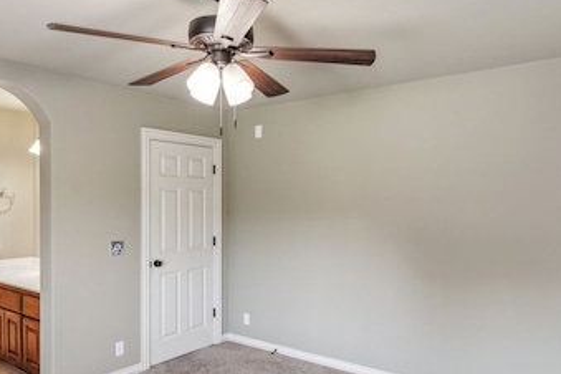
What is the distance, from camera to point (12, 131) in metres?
5.02

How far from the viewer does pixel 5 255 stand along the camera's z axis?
493cm

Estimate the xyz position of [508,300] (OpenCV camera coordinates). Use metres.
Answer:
(1.63, 0.81, 3.08)

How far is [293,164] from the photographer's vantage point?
14.0 ft

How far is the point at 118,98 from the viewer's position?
12.5 feet

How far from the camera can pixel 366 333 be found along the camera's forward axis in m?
3.75

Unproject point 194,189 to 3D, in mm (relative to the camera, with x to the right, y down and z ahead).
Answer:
(-855, 30, 4431)

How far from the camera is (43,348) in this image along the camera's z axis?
336cm

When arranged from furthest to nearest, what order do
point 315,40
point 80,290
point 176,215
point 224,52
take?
point 176,215
point 80,290
point 315,40
point 224,52

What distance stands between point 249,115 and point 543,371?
3.37 meters

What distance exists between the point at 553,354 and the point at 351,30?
2521 mm

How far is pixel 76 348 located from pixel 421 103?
3.33 m

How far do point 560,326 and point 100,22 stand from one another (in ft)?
11.2

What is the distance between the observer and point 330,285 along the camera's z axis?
157 inches

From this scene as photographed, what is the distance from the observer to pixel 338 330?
392 centimetres

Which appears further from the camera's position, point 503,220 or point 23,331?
point 23,331

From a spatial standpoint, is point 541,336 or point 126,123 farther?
point 126,123

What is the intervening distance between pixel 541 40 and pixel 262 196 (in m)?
2.73

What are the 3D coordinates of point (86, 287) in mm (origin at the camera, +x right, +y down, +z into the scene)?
(-1545, 805, 3542)

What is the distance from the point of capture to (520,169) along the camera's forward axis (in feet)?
10.1

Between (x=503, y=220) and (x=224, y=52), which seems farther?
(x=503, y=220)

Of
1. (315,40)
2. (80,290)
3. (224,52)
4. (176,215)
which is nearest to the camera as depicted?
(224,52)

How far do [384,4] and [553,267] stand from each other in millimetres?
2103
